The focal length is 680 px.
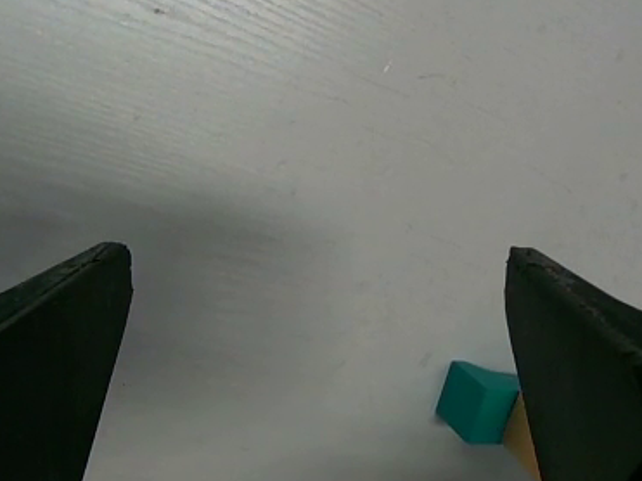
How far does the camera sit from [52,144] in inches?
8.01

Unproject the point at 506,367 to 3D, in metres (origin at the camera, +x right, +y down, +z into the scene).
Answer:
(0.083, 0.056, 0.307)

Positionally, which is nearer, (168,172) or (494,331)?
(168,172)

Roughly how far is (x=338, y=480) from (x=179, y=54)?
182 millimetres

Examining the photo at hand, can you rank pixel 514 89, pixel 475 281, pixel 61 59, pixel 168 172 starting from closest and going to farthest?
1. pixel 61 59
2. pixel 168 172
3. pixel 514 89
4. pixel 475 281

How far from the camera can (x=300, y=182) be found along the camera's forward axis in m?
0.239

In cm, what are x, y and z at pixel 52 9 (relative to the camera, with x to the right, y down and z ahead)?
(-7.7, -6.6, 19.2)

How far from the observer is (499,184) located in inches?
10.79

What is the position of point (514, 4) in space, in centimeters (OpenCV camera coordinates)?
(7.4, -9.0, 25.1)

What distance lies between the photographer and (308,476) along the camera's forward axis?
280 millimetres

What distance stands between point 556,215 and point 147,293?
0.173 metres

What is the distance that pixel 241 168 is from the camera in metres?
0.229

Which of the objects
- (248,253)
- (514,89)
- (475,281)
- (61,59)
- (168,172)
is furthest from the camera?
(475,281)

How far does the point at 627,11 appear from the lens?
27.4cm

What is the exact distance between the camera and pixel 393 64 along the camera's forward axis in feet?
0.786

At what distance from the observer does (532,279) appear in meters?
0.128

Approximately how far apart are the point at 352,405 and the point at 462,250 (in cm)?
7.7

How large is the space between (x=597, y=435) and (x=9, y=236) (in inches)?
6.90

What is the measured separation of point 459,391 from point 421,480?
4.8 centimetres

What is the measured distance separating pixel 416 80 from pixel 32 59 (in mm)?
129

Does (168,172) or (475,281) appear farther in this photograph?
(475,281)

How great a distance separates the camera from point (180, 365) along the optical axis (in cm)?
24.3

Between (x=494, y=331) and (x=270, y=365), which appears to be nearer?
(x=270, y=365)
